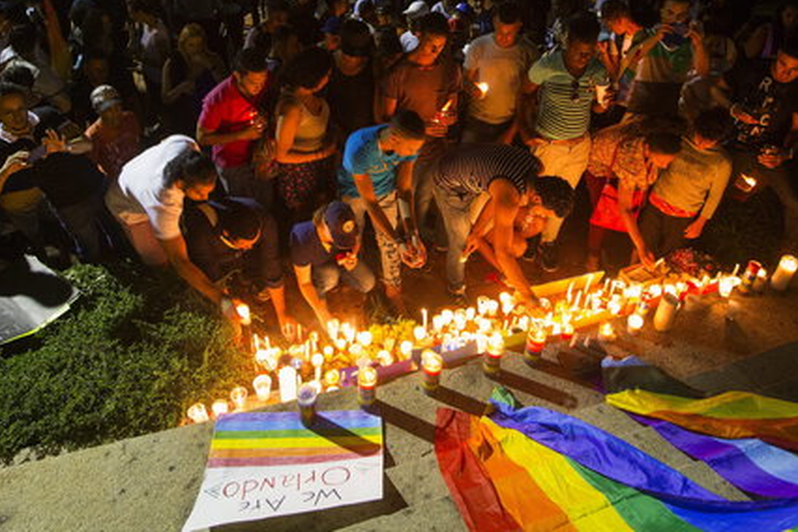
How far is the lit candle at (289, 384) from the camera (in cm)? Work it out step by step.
Endpoints: (286, 366), (290, 401)
Real size ≈ 21.1 cm
Apparent size = √((290 − 286)² + (401 − 366)²) = 35 px
Focal length ≈ 600 px
Distance = focal length × real size ÷ apparent size = 600 × 21.1 ÷ 35 = 361.7 cm
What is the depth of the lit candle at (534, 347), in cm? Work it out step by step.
Endpoints: (537, 330), (532, 364)
Real size ≈ 21.0 cm
Apparent size = √((537 − 532)² + (364 − 330)²) = 34 px
Distance = focal length × real size ÷ apparent size = 600 × 21.0 ÷ 34 = 370.6 cm
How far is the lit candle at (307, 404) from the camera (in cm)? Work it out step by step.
Endpoints: (308, 382), (306, 425)
Real size ≈ 22.2 cm
Apparent size = √((308 − 306)² + (425 − 382)²) = 43 px
Distance = focal length × real size ÷ apparent size = 600 × 22.2 ÷ 43 = 309.8 cm
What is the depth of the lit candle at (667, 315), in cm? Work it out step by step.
Endpoints: (672, 294), (657, 331)
Real size ≈ 27.4 cm
Apparent size = √((672 − 657)² + (331 − 294)²) = 40 px
Distance = focal length × real size ÷ apparent size = 600 × 27.4 ÷ 40 = 411.0 cm
